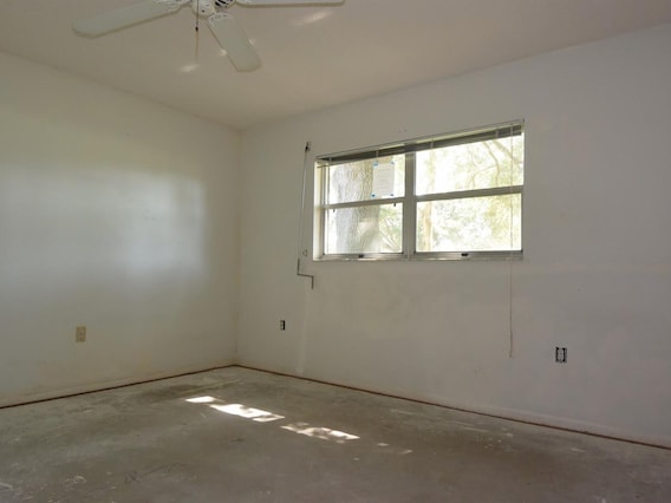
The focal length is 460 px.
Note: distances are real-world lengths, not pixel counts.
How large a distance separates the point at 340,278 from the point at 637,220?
7.26 feet

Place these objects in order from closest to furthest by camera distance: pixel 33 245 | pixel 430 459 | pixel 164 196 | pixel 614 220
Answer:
pixel 430 459
pixel 614 220
pixel 33 245
pixel 164 196

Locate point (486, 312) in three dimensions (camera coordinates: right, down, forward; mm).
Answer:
(1055, 426, 3205)

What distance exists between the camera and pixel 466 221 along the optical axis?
340 cm

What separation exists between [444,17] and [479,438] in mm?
2436

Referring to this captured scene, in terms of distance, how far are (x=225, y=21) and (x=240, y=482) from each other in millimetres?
2099

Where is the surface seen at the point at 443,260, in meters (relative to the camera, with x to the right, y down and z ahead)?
(0.81, 0.07, 3.42)

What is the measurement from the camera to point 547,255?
2984mm

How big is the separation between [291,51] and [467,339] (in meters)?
2.33

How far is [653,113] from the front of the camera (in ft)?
8.79

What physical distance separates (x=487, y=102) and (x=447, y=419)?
7.27 feet

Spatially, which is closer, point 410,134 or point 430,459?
point 430,459

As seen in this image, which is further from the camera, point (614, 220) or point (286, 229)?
point (286, 229)

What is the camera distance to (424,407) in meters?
3.28

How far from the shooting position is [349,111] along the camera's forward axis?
4022 mm

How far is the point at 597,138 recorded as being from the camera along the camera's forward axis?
9.34 feet

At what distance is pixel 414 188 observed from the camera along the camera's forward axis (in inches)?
144

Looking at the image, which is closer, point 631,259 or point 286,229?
point 631,259

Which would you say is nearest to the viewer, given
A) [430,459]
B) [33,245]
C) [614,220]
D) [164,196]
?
[430,459]

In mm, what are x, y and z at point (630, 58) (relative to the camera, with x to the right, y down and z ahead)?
(1783, -1168, 2758)

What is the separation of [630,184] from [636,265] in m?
0.48

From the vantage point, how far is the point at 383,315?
146 inches

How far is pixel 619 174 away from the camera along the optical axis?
9.08 ft
